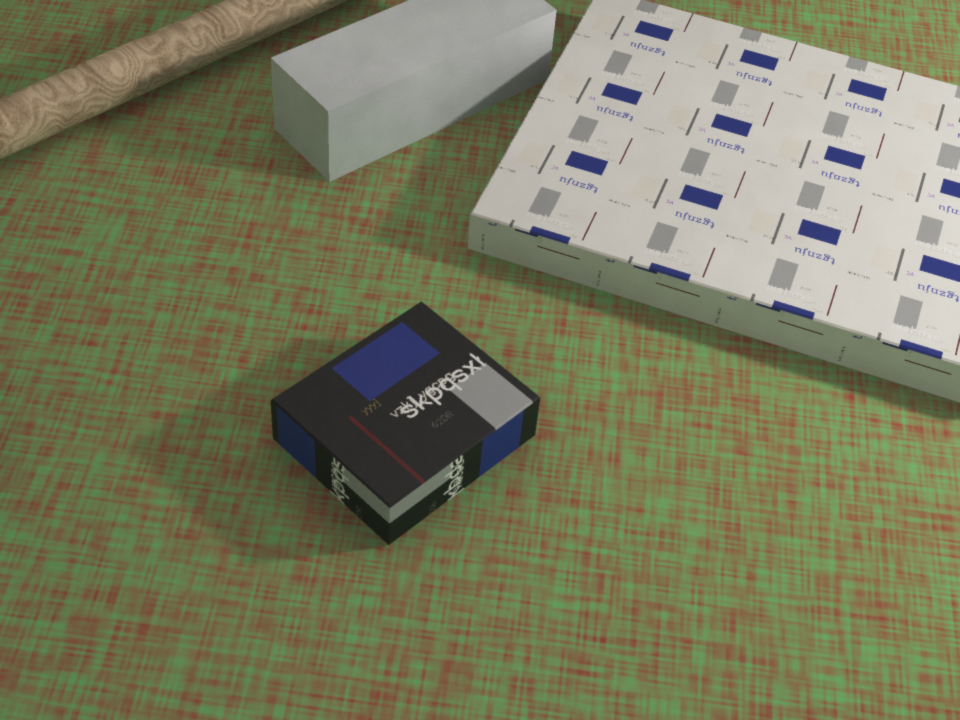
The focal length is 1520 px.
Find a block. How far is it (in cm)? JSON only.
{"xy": [406, 76], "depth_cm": 70.4}
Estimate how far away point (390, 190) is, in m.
0.716
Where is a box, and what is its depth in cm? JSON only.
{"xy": [404, 420], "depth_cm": 59.2}
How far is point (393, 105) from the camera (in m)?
0.712
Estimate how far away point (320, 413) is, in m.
0.592
